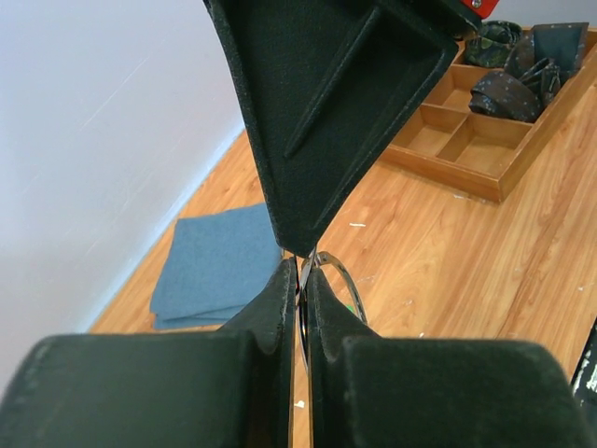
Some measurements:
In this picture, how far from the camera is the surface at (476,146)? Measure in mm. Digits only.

510

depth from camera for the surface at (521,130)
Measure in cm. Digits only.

45

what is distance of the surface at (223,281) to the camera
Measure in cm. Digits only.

59

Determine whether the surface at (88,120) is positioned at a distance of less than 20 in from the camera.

nope

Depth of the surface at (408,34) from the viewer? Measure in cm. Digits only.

10

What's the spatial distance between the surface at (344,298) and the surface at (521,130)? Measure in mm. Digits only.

307

